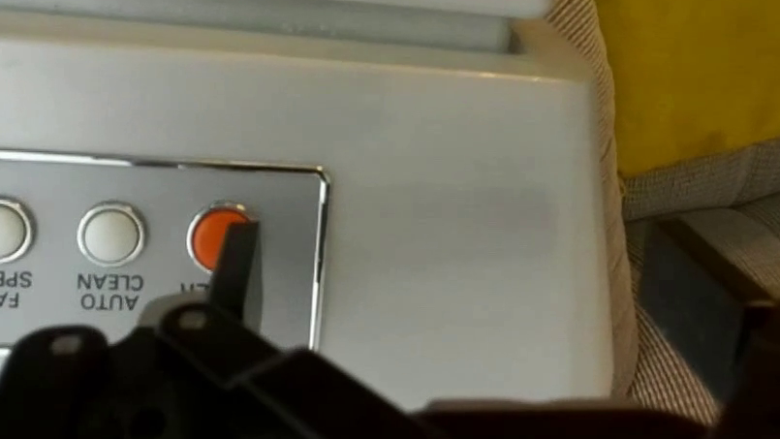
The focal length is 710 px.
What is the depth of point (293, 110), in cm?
17.4
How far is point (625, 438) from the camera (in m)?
0.091
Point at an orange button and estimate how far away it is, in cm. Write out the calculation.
Pixel: (199, 234)
Edge pixels: (194, 259), (231, 207)
Apparent size = sqrt((231 - 194)^2 + (259 - 207)^2) = 64 px
True size ≈ 1.6 cm
Depth = focal length * true size / apparent size = 710 * 1.6 / 64 = 17.8 cm
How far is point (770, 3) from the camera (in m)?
0.489
